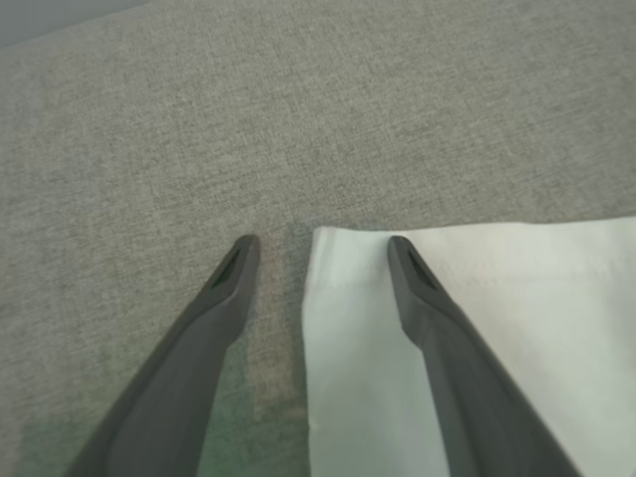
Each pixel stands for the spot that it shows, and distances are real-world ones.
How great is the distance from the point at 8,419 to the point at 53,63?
12.2 centimetres

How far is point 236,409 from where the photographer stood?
0.286 ft

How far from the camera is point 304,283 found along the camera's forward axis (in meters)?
0.09

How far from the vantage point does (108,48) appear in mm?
118

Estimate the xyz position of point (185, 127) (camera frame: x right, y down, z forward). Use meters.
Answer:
(-0.044, -0.037, 0.105)

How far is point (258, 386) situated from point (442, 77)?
11.6 cm

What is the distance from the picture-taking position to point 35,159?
10.2 centimetres

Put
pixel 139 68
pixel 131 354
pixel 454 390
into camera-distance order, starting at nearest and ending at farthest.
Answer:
pixel 454 390
pixel 131 354
pixel 139 68

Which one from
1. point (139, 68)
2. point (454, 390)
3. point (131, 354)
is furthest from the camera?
point (139, 68)

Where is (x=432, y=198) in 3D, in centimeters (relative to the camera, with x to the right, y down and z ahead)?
(3.6, -1.3, 10.0)

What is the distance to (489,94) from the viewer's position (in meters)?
0.11

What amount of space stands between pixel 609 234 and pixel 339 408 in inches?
3.90

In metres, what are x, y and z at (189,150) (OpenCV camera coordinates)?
(-0.041, -0.028, 0.102)

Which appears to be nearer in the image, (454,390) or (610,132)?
(454,390)

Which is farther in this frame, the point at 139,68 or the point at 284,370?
the point at 139,68

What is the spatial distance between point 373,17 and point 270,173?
77 millimetres

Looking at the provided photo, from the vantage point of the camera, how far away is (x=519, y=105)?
0.11m

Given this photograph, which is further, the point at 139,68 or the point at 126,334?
the point at 139,68

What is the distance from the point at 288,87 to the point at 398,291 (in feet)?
0.25

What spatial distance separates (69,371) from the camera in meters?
0.09

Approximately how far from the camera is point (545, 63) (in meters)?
0.11

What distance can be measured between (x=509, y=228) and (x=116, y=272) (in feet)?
0.39

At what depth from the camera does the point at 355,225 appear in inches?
3.85
